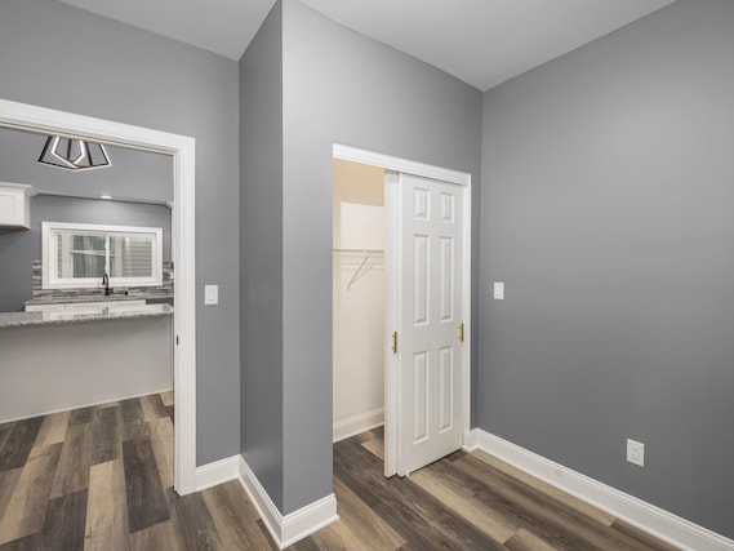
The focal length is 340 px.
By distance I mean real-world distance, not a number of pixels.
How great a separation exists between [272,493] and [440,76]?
2890mm

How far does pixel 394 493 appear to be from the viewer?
2.20 meters

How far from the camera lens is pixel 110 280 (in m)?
4.37

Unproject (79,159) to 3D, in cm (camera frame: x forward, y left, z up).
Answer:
(306, 245, 99)

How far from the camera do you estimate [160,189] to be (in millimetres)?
3834

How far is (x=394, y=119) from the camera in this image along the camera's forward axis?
2.21 meters

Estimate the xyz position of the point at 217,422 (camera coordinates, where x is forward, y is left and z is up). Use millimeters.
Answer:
(2338, 989, -979)

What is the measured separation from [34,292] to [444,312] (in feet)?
14.7

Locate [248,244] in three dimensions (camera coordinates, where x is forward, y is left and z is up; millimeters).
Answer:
(2242, 754, 198)

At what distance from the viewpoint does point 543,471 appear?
91.2 inches

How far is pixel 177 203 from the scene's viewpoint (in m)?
2.19

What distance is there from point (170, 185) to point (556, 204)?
382 centimetres

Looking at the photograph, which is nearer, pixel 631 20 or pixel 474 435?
pixel 631 20

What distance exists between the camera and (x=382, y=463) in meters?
2.54

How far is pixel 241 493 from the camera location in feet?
7.31

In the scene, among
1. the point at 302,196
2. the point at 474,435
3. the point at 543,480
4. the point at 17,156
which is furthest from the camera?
the point at 17,156

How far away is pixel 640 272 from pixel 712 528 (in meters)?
1.31

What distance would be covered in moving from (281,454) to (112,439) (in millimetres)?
2073

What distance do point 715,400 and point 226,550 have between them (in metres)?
2.57

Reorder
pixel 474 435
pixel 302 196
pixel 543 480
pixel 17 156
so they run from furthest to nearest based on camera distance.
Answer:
1. pixel 17 156
2. pixel 474 435
3. pixel 543 480
4. pixel 302 196

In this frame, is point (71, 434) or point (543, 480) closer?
point (543, 480)

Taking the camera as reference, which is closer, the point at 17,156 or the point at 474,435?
the point at 474,435

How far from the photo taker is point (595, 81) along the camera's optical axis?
81.5 inches
